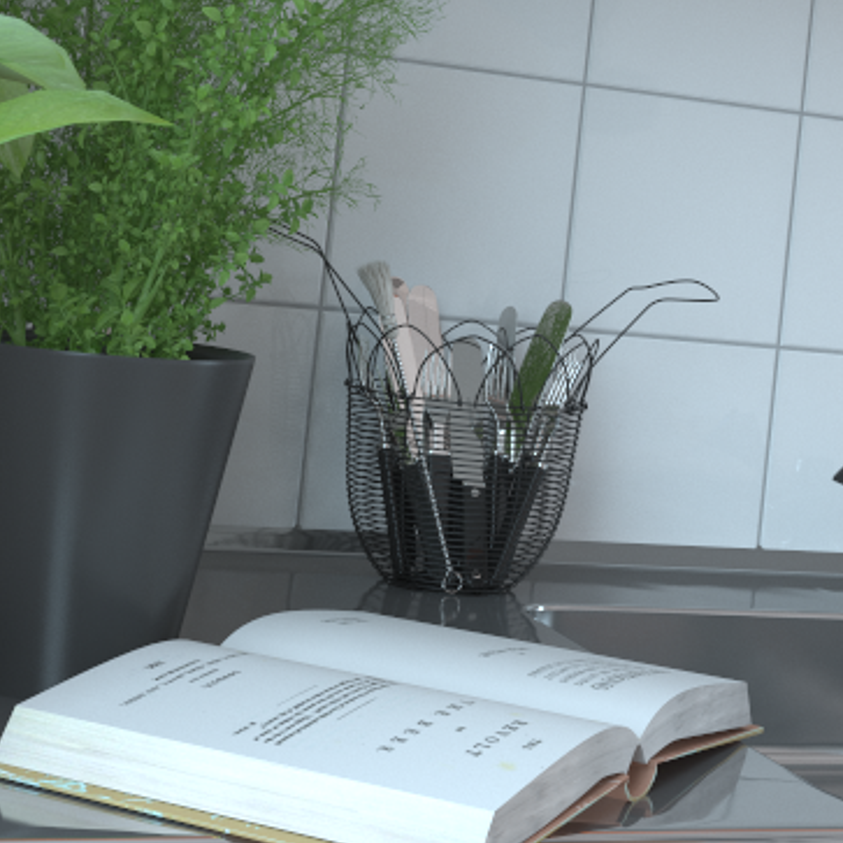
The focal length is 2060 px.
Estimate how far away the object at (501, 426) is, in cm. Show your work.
Edges: (499, 334), (492, 570)
Physical size ≈ 16.6 cm
Size in pixels = √((499 − 492)² + (570 − 334)²) = 236 px
Distance = focal length × physical size ÷ size in pixels = 2060 × 16.6 ÷ 236 = 144.9 cm
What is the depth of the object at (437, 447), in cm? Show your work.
Edges: (435, 354), (446, 588)
Physical size ≈ 16.4 cm
Size in pixels = √((446 − 435)² + (588 − 354)²) = 234 px
Distance = focal length × physical size ÷ size in pixels = 2060 × 16.4 ÷ 234 = 144.4 cm
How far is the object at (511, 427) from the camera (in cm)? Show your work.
Edges: (516, 325), (496, 589)
Physical size ≈ 18.8 cm
Size in pixels = √((516 − 496)² + (589 − 325)²) = 265 px
Distance = focal length × physical size ÷ size in pixels = 2060 × 18.8 ÷ 265 = 146.1 cm
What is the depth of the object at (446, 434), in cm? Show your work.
Edges: (422, 285), (454, 587)
Physical size ≈ 21.4 cm
Size in pixels = √((454 − 422)² + (587 − 285)²) = 304 px
Distance = focal length × physical size ÷ size in pixels = 2060 × 21.4 ÷ 304 = 145.0 cm
